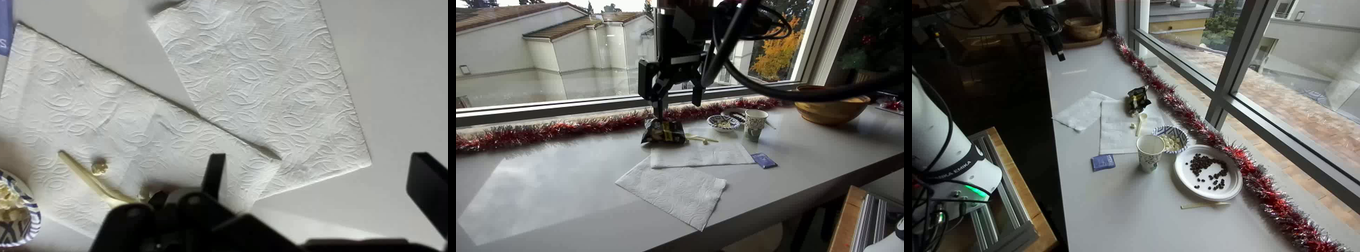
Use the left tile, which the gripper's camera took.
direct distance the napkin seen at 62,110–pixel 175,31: 191 millimeters
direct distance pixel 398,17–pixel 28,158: 521 millimeters
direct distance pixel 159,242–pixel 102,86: 367 millimeters
